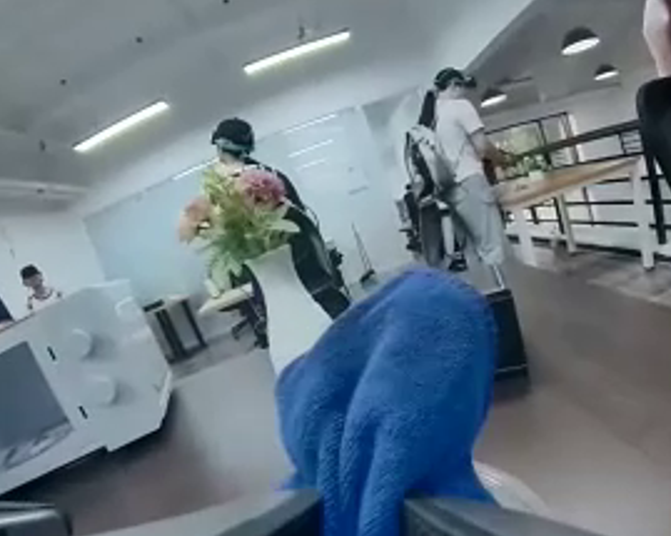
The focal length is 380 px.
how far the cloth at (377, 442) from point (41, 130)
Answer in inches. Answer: Approx. 237.4 in.
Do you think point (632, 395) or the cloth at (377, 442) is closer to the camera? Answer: The cloth at (377, 442).
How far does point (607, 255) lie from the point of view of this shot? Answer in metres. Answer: Approx. 2.726 m.
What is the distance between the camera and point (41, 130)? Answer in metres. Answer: Approx. 4.258 m.
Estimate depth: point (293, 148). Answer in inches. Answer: Approx. 203.3 in.
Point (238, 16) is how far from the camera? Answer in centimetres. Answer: Approx. 416.8 cm.
